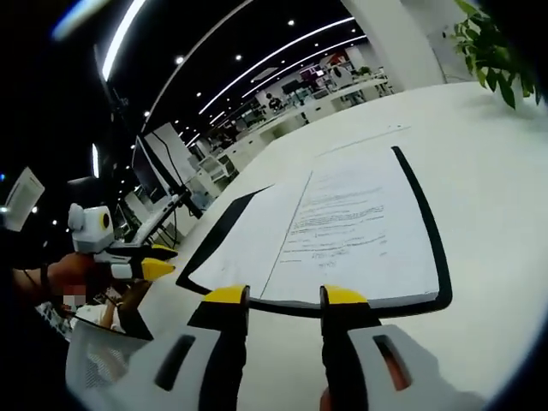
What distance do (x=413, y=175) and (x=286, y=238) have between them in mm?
218

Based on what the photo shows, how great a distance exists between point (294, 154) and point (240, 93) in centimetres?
581.2

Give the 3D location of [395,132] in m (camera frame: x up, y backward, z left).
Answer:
(0.194, -0.358, -0.286)

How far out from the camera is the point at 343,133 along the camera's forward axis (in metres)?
0.540

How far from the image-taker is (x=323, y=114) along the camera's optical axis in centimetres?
204.9

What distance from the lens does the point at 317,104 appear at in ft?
6.571

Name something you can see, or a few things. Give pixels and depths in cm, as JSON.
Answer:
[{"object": "printed page", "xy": [355, 226], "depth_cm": 20.6}]

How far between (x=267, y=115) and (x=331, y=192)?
5.550 m

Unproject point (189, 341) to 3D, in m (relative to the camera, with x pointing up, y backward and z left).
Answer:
(-0.051, -0.049, 0.035)

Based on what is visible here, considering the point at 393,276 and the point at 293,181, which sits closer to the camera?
the point at 393,276

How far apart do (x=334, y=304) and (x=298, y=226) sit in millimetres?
186

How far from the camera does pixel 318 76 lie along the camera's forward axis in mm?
3873

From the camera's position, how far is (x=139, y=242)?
42.4 centimetres

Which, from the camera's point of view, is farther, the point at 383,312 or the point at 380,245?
the point at 380,245

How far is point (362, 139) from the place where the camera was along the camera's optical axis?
0.421m

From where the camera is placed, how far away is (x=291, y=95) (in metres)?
4.827

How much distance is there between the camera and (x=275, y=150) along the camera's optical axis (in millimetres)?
861

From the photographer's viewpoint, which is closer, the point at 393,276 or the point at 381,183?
the point at 393,276
